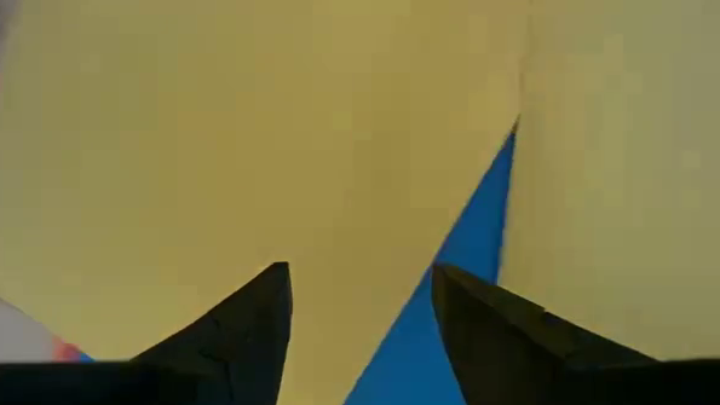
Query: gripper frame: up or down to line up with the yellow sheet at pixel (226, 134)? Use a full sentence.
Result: To aim directly at the yellow sheet at pixel (226, 134), the end effector must shift, in its own frame, up.
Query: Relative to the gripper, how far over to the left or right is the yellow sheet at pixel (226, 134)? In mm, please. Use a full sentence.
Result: The sideways correction needed to align the end effector with the yellow sheet at pixel (226, 134) is 61 mm left.
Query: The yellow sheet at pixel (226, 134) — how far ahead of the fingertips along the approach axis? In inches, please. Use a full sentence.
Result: In the gripper's forward direction, the gap from the tips to the yellow sheet at pixel (226, 134) measures 3.7 in.
